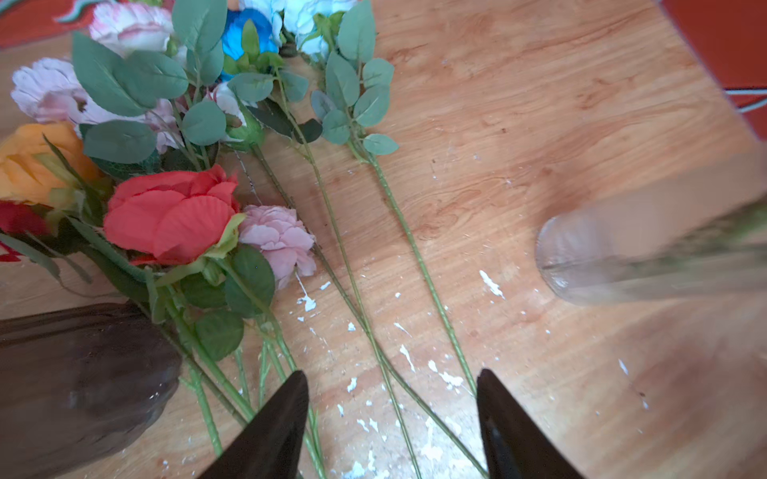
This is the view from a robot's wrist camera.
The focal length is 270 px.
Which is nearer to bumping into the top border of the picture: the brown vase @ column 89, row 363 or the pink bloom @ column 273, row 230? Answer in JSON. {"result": "the pink bloom"}
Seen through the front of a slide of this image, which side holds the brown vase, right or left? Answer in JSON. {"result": "left"}
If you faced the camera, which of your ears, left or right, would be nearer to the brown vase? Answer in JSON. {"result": "right"}
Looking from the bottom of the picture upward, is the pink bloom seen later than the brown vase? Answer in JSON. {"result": "yes"}
